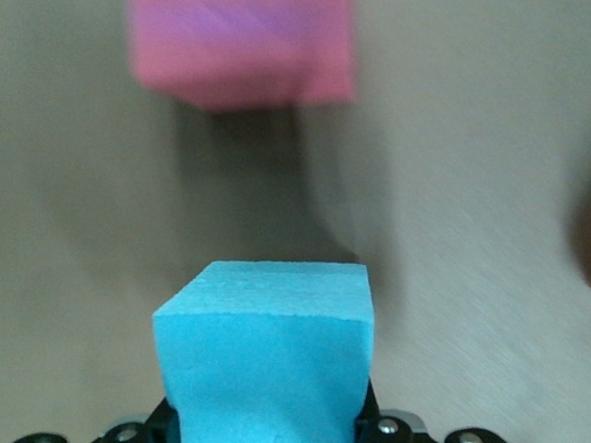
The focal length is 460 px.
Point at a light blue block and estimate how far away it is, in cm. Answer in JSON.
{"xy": [264, 343], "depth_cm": 11.5}
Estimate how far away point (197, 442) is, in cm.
12.2
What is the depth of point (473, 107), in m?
0.170
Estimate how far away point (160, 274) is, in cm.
19.0
